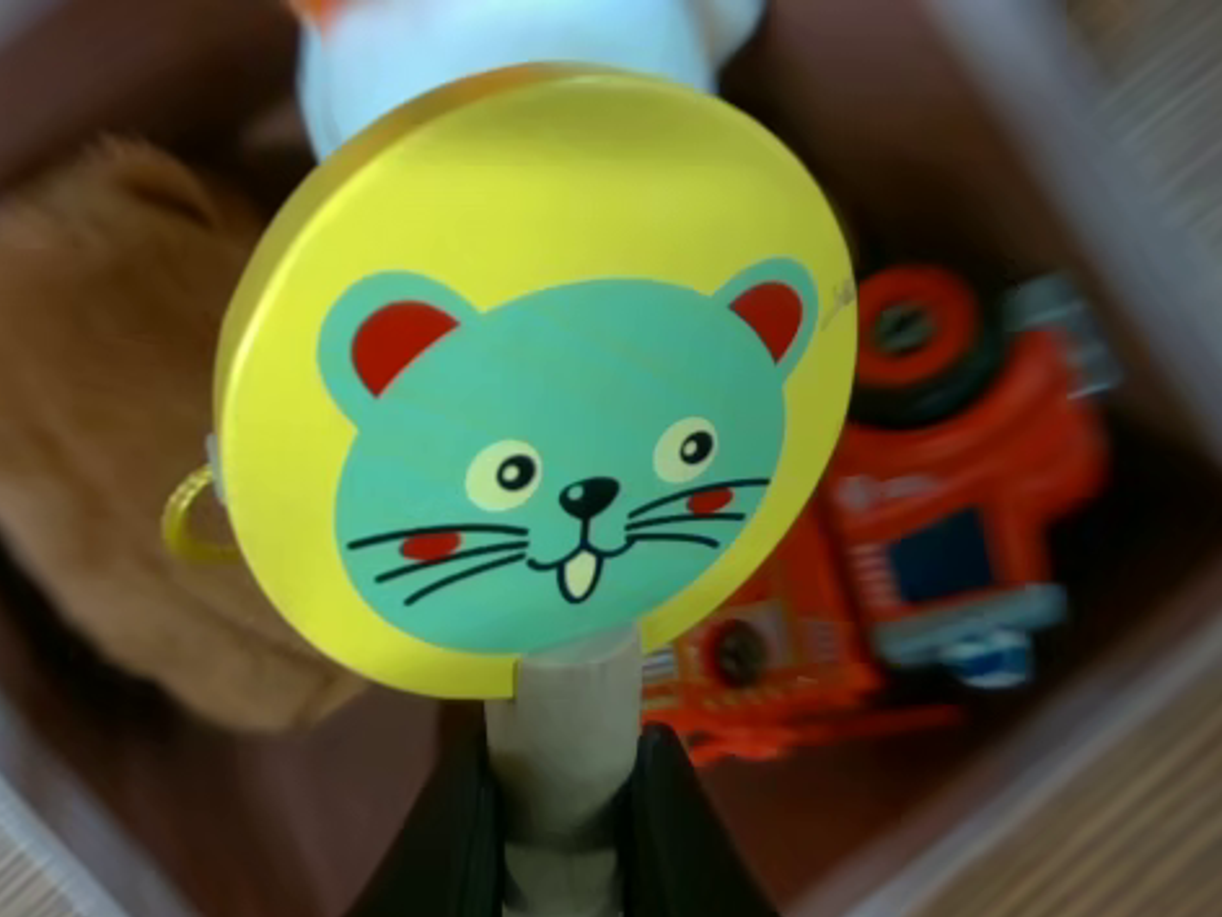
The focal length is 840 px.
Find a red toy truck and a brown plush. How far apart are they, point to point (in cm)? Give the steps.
Red toy truck: at (899, 584), depth ≈ 14.1 cm
Brown plush: at (78, 281), depth ≈ 13.0 cm
Offset across the image ≈ 14.0 cm
Depth offset = 14.1 - 13.0 = 1.1 cm
Straight-line distance = √(offset across the image² + depth offset²) = √(14.0² + 1.1²) = 14.0 cm
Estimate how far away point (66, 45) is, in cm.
13.7
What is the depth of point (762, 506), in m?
0.079
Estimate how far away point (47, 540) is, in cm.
12.8
